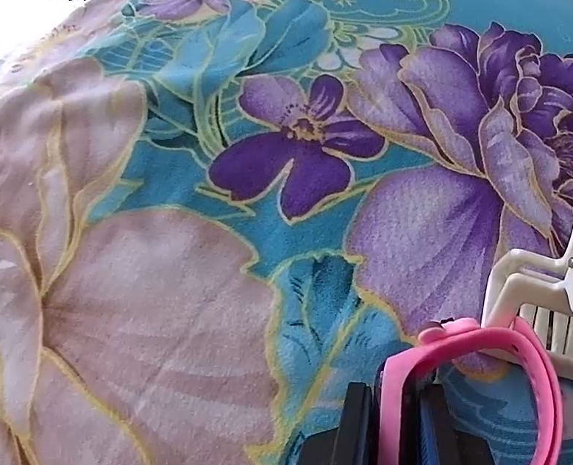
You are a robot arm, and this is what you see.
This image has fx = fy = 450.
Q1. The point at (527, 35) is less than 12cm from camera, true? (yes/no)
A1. no

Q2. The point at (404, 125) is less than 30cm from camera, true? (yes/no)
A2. yes

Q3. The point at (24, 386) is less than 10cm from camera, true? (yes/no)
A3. no

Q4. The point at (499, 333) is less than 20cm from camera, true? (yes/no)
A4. yes

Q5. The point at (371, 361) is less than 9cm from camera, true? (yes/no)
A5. no

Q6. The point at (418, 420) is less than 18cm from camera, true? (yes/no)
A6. yes

